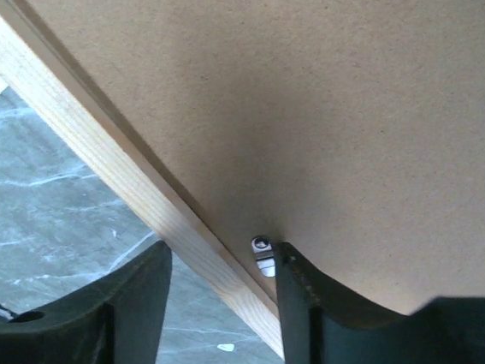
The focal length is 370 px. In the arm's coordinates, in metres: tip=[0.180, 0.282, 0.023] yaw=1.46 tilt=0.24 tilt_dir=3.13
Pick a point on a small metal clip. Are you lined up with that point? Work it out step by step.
Small metal clip: at (259, 242)
Spot straight below the gripper: (223, 245)
Offset right in the picture ≈ 0.014 m
Offset up in the picture ≈ 0.000 m
Picture right, in the arm's axes = (cos(yaw), sin(yaw)) = (cos(1.46), sin(1.46)) = (0.111, 0.994)
Picture up, in the arm's axes = (-sin(yaw), cos(yaw)) = (-0.994, 0.111)
Move = offset right · picture right + offset up · picture up = 0.014 · (0.111, 0.994) + 0.000 · (-0.994, 0.111) = (0.002, 0.014) m
Goal = tip + move = (0.180, 0.282) + (0.002, 0.014) = (0.182, 0.296) m
Distance to move = √(0.002² + 0.014²) = 0.014 m
Lined up (within 0.02 m)? 0.014 < 0.02, so yes
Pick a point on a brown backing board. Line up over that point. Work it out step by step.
Brown backing board: at (363, 127)
Spot straight below the gripper: (223, 245)
Offset right in the picture ≈ 0.047 m
Offset up in the picture ≈ 0.051 m
Picture right, in the arm's axes = (cos(yaw), sin(yaw)) = (cos(1.46), sin(1.46)) = (0.111, 0.994)
Picture up, in the arm's axes = (-sin(yaw), cos(yaw)) = (-0.994, 0.111)
Move = offset right · picture right + offset up · picture up = 0.047 · (0.111, 0.994) + 0.051 · (-0.994, 0.111) = (-0.045, 0.052) m
Goal = tip + move = (0.180, 0.282) + (-0.045, 0.052) = (0.135, 0.334) m
Distance to move = √((-0.045)² + 0.052²) = 0.069 m
Lined up before the move (within 0.02 m)? 0.069 ≥ 0.02, so no
